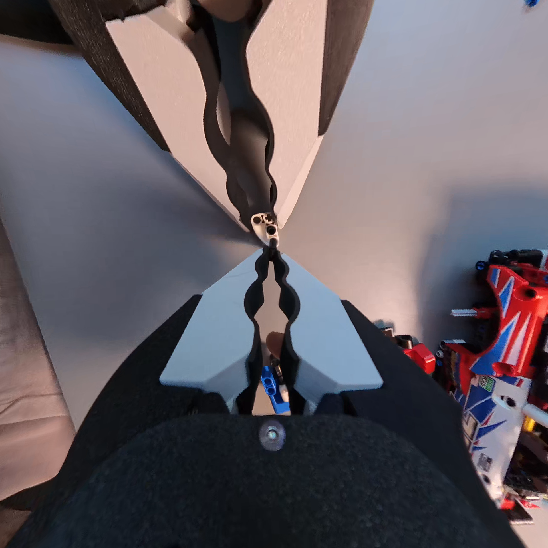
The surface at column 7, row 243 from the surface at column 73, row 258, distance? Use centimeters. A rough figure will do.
4

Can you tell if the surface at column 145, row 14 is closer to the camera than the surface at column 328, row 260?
Yes.

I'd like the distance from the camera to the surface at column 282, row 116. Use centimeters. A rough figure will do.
9

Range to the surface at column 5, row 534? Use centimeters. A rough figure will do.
116

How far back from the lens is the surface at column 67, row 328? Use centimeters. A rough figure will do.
17

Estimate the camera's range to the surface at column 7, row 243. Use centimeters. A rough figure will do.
16

